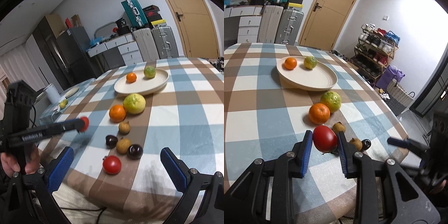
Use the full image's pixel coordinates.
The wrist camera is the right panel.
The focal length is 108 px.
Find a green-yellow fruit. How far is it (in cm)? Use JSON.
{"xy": [331, 101], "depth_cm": 22.4}
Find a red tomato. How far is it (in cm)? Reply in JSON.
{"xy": [325, 140], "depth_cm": 11.6}
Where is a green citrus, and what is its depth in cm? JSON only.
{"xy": [310, 62], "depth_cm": 34.4}
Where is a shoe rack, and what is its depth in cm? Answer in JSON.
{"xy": [377, 49], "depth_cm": 142.9}
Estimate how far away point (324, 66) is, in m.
0.39
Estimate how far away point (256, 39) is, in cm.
117.6
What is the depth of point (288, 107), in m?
0.22
